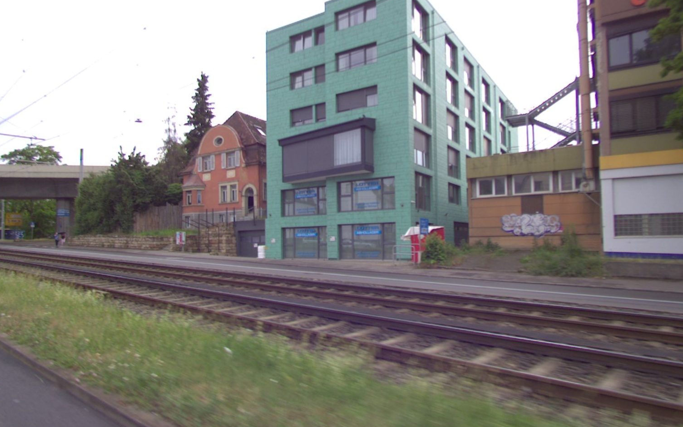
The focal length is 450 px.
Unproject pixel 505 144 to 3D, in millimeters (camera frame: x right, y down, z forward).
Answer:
(19381, -7967, 54733)

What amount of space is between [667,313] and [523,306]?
2.44 meters

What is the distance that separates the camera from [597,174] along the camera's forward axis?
26209 mm

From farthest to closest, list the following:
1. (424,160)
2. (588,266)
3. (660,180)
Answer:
(424,160), (660,180), (588,266)

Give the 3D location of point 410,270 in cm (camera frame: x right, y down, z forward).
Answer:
(331, 270, 2208)

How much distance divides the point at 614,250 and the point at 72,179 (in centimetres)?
6318

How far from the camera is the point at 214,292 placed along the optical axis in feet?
37.9

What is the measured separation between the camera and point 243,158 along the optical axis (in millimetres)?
44030

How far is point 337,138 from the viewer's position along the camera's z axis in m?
31.2

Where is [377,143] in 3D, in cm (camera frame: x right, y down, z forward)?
(233, -448, 3030)

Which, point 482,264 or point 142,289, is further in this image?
point 482,264

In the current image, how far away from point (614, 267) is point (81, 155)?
58465 mm

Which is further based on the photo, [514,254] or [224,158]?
[224,158]

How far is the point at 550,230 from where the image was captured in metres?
27.0

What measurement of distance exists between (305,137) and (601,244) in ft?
64.3

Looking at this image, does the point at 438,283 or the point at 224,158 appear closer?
the point at 438,283

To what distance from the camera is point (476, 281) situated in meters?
17.8

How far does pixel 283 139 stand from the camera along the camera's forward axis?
35901 mm

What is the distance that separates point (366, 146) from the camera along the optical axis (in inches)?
1170

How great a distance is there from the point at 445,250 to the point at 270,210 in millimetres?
17749

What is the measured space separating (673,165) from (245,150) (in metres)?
34.3

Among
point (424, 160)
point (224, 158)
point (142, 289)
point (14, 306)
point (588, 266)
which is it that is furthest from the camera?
point (224, 158)

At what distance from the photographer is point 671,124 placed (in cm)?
1709
